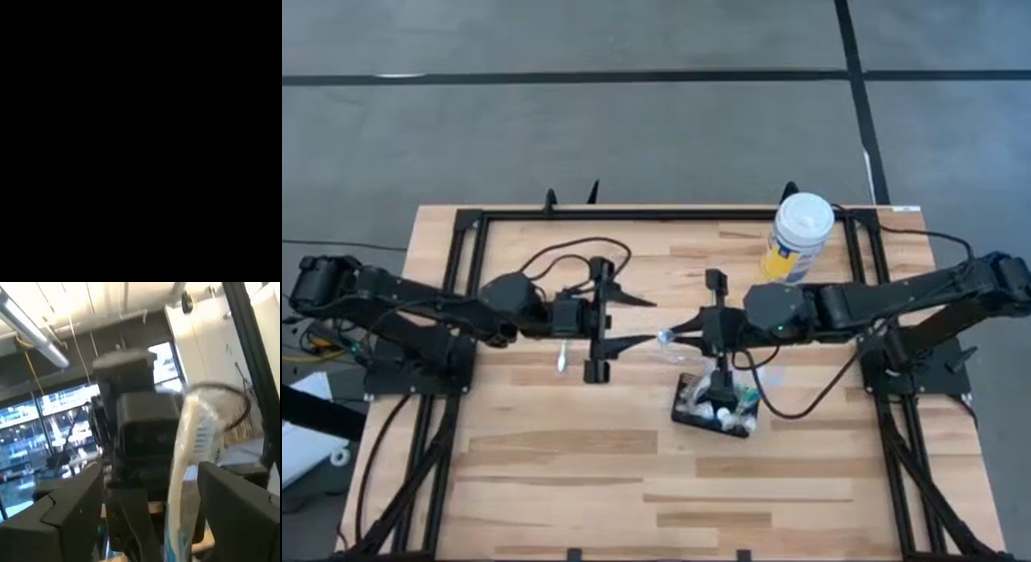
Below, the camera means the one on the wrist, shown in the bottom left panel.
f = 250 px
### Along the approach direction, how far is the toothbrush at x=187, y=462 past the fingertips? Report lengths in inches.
It's 0.6 in.

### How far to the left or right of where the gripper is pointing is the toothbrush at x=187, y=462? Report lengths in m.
Roughly 0.019 m to the right for the toothbrush at x=187, y=462.

